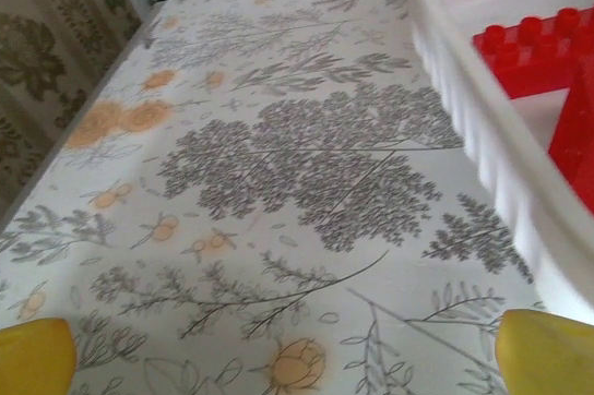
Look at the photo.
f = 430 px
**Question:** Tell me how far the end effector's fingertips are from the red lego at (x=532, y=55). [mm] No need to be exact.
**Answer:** 174 millimetres

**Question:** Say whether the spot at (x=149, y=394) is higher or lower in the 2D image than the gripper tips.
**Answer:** lower

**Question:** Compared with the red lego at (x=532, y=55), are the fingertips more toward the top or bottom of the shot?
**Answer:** bottom

